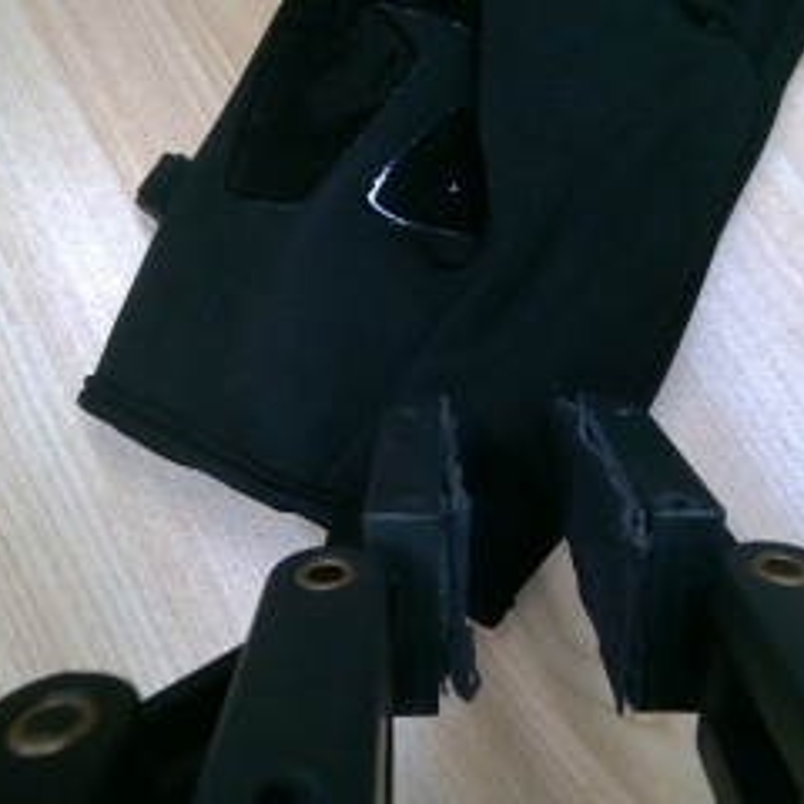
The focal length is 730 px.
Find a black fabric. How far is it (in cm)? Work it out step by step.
Position in the image: (316, 309)
Edge pixels: (236, 93), (682, 326)
Size in pixels = sqrt((682 - 236)^2 + (326 - 93)^2) = 503 px
Real size ≈ 9.2 cm
Distance = focal length * real size / size in pixels = 730 * 9.2 / 503 = 13.4 cm
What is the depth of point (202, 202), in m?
0.130
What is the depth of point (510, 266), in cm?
12.3
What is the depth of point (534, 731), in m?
0.122
